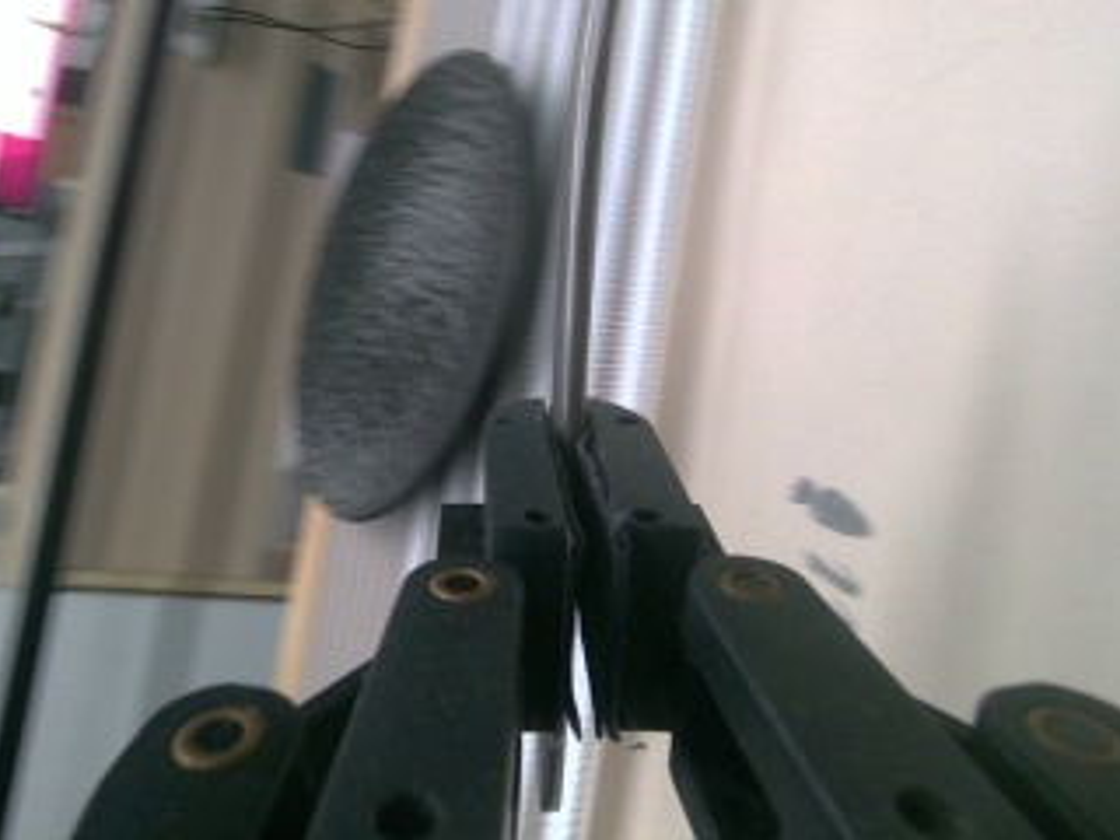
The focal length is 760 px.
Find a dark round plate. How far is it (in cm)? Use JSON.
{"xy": [414, 281], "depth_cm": 34.6}
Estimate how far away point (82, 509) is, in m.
1.25
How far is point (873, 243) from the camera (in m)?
0.17
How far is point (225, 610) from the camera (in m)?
1.36
